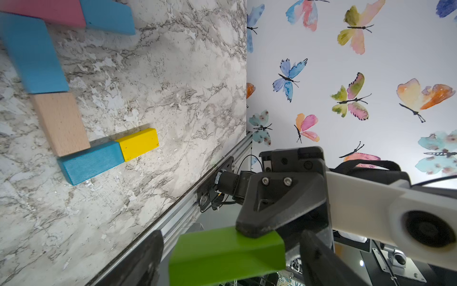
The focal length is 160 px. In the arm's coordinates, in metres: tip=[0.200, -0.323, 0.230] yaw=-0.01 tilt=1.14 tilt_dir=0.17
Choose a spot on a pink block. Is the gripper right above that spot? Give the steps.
Pink block: pixel (42, 10)
Where the gripper would land: (230, 236)
Offset right in the image ≈ 0.017 m (measured in the arm's xy plane; from this camera angle, the point appears left of the landing spot)
Offset up in the image ≈ 0.144 m
Image right, in the arm's axes = (cos(yaw), sin(yaw)) = (cos(-0.01), sin(-0.01)) = (1.000, -0.010)
Image up, in the arm's axes = (-sin(yaw), cos(yaw)) = (0.010, 1.000)
Move = offset right * image right + offset up * image up = 0.017 * (1.000, -0.010) + 0.144 * (0.010, 1.000) = (0.018, 0.144) m
Target = tip + move = (0.200, -0.323) + (0.018, 0.144) = (0.218, -0.179) m
Length of the move = sqrt(0.018^2 + 0.144^2) = 0.145 m
Lined up (within 0.02 m)? 0.145 >= 0.02, so no
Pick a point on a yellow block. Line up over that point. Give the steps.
Yellow block: pixel (137, 143)
Where the gripper would land: (230, 236)
Offset right in the image ≈ 0.085 m (measured in the arm's xy plane; from this camera angle, the point appears left of the landing spot)
Offset up in the image ≈ 0.006 m
Image right, in the arm's axes = (cos(yaw), sin(yaw)) = (cos(-0.01), sin(-0.01)) = (1.000, -0.010)
Image up, in the arm's axes = (-sin(yaw), cos(yaw)) = (0.010, 1.000)
Move = offset right * image right + offset up * image up = 0.085 * (1.000, -0.010) + 0.006 * (0.010, 1.000) = (0.085, 0.005) m
Target = tip + move = (0.200, -0.323) + (0.085, 0.005) = (0.285, -0.318) m
Length of the move = sqrt(0.085^2 + 0.005^2) = 0.085 m
Lined up to begin with (within 0.02 m)? 0.085 >= 0.02, so no
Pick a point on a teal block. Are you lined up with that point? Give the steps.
Teal block: pixel (91, 162)
Where the gripper would land: (230, 236)
Offset right in the image ≈ 0.024 m (measured in the arm's xy plane; from this camera angle, the point appears left of the landing spot)
Offset up in the image ≈ -0.001 m
Image right, in the arm's axes = (cos(yaw), sin(yaw)) = (cos(-0.01), sin(-0.01)) = (1.000, -0.010)
Image up, in the arm's axes = (-sin(yaw), cos(yaw)) = (0.010, 1.000)
Move = offset right * image right + offset up * image up = 0.024 * (1.000, -0.010) + (-0.001) * (0.010, 1.000) = (0.024, -0.001) m
Target = tip + move = (0.200, -0.323) + (0.024, -0.001) = (0.224, -0.324) m
Length of the move = sqrt(0.024^2 + (-0.001)^2) = 0.024 m
Lined up (within 0.02 m)? 0.024 >= 0.02, so no
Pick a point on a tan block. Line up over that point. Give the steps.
Tan block: pixel (61, 124)
Where the gripper would land: (230, 236)
Offset right in the image ≈ 0.007 m (measured in the arm's xy plane; from this camera angle, the point appears left of the landing spot)
Offset up in the image ≈ 0.047 m
Image right, in the arm's axes = (cos(yaw), sin(yaw)) = (cos(-0.01), sin(-0.01)) = (1.000, -0.010)
Image up, in the arm's axes = (-sin(yaw), cos(yaw)) = (0.010, 1.000)
Move = offset right * image right + offset up * image up = 0.007 * (1.000, -0.010) + 0.047 * (0.010, 1.000) = (0.007, 0.047) m
Target = tip + move = (0.200, -0.323) + (0.007, 0.047) = (0.207, -0.276) m
Length of the move = sqrt(0.007^2 + 0.047^2) = 0.048 m
Lined up to begin with (within 0.02 m)? 0.048 >= 0.02, so no
